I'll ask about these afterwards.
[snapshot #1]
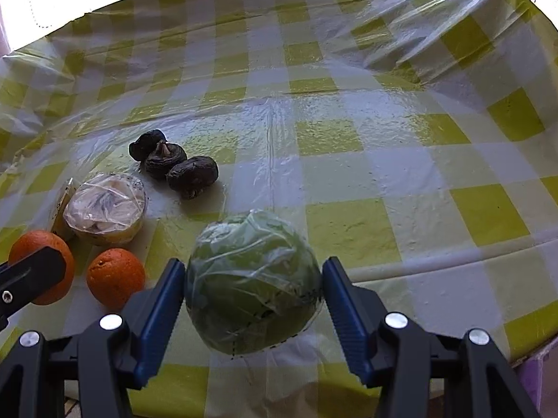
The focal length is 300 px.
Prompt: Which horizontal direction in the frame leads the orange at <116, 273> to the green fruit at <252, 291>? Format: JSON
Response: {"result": "right"}

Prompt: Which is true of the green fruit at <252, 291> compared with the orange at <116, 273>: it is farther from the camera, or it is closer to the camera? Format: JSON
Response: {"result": "closer"}

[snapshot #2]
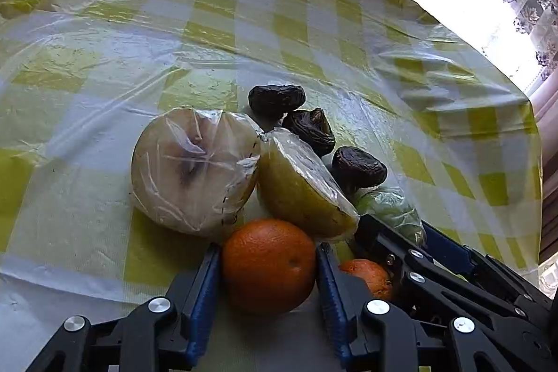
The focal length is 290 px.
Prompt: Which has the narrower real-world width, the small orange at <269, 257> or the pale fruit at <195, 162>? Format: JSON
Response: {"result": "small orange"}

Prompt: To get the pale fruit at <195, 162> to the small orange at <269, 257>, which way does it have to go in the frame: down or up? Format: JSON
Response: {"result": "down"}

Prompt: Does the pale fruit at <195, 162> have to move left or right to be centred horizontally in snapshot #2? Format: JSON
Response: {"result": "right"}

